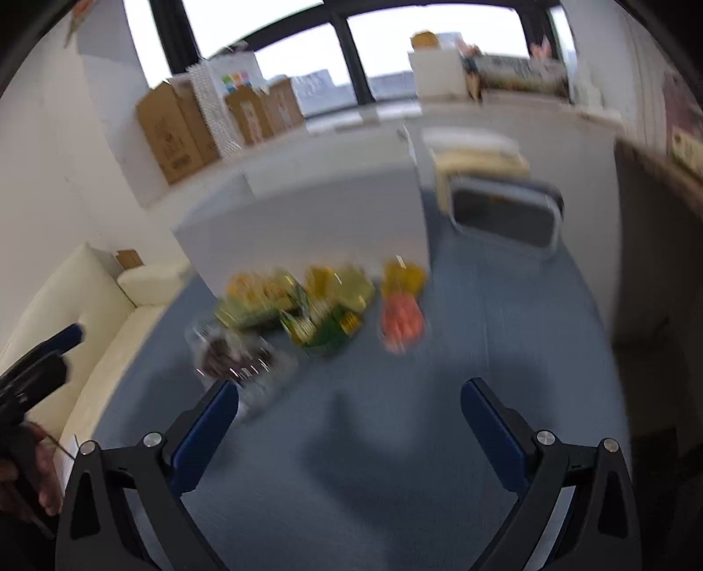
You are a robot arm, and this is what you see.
**Pixel <296, 179> — depth? A rough figure will do.**
16 inches

**From the camera's point of view, is pixel <491, 500> or pixel <142, 178> farther away?**
pixel <142, 178>

**Need to know the nearer one: pixel <430, 93> or pixel <525, 381>.**
pixel <525, 381>

**What depth does the camera see pixel <247, 178> at? A rough figure will do.**
17 inches

**Could you check if pixel <338, 479> is closer to the camera than 10 inches? (Y/N)**
Y

